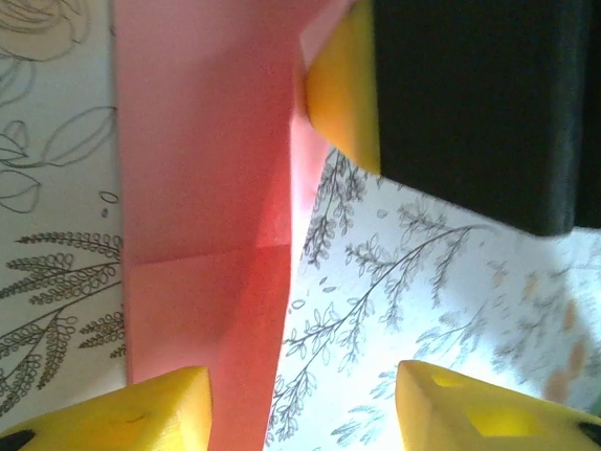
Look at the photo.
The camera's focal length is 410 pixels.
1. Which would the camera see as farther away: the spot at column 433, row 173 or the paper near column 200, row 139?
The paper near column 200, row 139 is further.
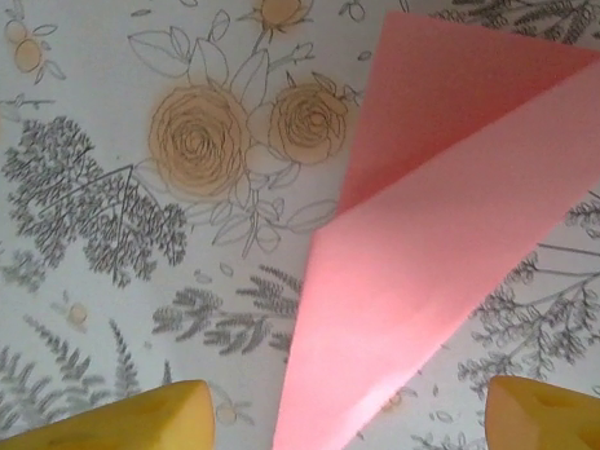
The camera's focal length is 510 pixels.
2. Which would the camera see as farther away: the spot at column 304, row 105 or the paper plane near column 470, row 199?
The spot at column 304, row 105 is further.
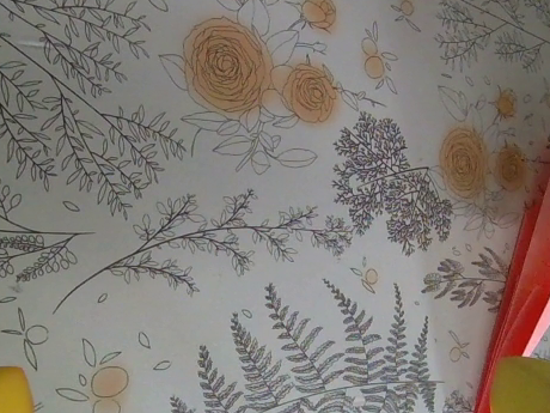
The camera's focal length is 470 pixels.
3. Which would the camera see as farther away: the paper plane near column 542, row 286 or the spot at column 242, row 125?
The paper plane near column 542, row 286 is further.
